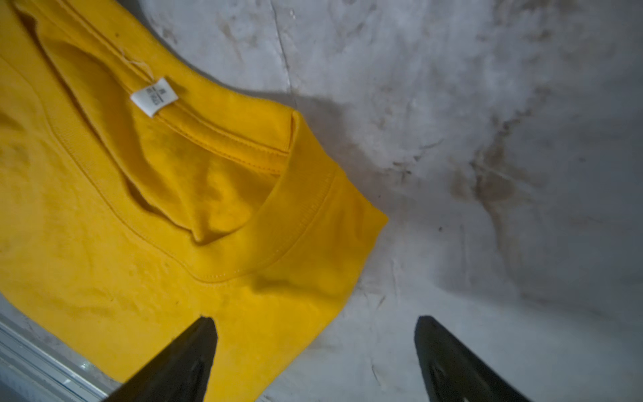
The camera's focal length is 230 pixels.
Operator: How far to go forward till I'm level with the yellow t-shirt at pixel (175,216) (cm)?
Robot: 3.6 centimeters
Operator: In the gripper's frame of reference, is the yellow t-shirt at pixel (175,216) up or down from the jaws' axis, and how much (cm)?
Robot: up 2.9 centimeters
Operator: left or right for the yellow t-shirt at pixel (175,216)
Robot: left
